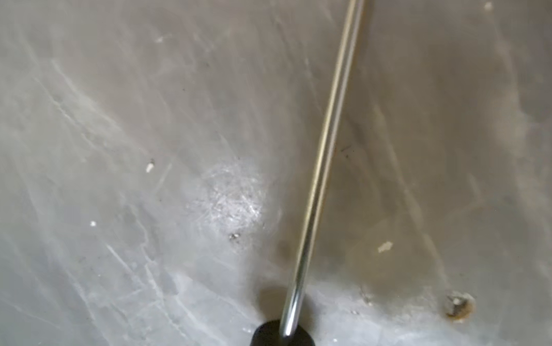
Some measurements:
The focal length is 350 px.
<question>how far away is the spot at pixel (216, 52) from the camera in this shot
(A) 1.8 inches
(B) 0.8 inches
(C) 3.7 inches
(D) 0.4 inches</question>
<answer>C</answer>
<question>what is distance of the spot at pixel (132, 173) to the camera
(A) 4.3 inches
(B) 1.2 inches
(C) 2.3 inches</question>
<answer>A</answer>
<question>Where along the depth axis is the spot at pixel (142, 343), counting from the camera?
(A) 8.2 inches
(B) 5.1 inches</question>
<answer>B</answer>
<question>What's the depth of the spot at pixel (350, 40) in this frame?
(A) 0.4 inches
(B) 0.8 inches
(C) 3.5 inches
(D) 1.6 inches</question>
<answer>C</answer>
